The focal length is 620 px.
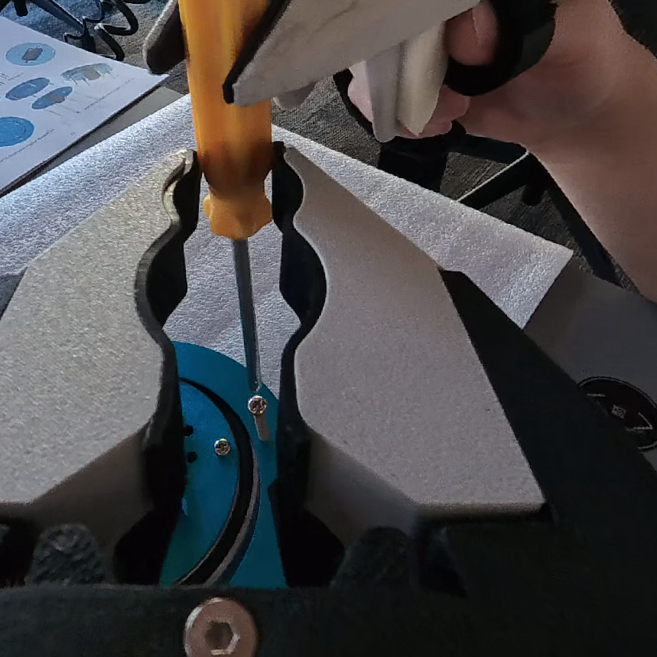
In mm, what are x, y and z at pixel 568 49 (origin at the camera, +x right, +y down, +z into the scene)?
(77, -92, 198)

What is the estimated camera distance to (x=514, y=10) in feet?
0.50

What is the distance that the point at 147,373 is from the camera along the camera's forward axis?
0.08m

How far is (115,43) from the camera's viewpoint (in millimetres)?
1806

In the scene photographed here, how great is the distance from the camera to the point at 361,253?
10.0 cm

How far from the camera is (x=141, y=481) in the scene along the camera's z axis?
7.4 centimetres

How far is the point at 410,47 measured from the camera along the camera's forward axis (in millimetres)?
137

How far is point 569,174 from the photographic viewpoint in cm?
27.6

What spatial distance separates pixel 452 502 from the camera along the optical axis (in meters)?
0.07

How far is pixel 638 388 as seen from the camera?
29.3 cm
